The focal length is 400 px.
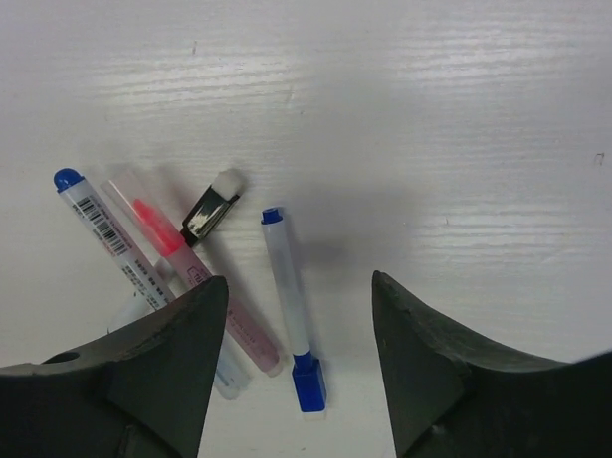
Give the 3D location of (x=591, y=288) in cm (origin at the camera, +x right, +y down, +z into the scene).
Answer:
(12.5, 2.6, 16.8)

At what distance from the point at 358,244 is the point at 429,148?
5.0 centimetres

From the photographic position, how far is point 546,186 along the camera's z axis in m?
0.16

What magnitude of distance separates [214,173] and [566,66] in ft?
0.47

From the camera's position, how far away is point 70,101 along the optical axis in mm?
171

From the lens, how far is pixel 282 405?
20.8 centimetres

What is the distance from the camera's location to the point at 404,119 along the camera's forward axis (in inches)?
6.15

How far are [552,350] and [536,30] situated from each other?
0.14 meters

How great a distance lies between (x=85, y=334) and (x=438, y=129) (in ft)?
0.67

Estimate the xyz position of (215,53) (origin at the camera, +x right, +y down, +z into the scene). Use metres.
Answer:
(-0.036, -0.070, 0.157)

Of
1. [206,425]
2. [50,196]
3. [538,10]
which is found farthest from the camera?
[206,425]

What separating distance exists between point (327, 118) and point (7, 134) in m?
0.15

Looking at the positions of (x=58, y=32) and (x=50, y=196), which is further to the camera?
(x=50, y=196)

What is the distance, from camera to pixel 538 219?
16.2cm

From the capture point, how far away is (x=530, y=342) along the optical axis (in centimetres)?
17.9

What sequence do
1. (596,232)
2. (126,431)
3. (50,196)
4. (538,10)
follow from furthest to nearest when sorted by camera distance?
1. (50,196)
2. (596,232)
3. (538,10)
4. (126,431)

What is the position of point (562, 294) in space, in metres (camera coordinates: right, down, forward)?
(0.114, 0.029, 0.170)

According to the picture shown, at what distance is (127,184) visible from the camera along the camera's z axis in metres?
0.16

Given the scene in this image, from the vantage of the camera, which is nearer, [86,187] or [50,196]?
[86,187]

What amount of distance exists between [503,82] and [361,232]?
81mm

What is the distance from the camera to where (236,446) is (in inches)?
8.68

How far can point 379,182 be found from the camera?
0.542 feet

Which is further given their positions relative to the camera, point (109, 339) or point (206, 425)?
point (206, 425)
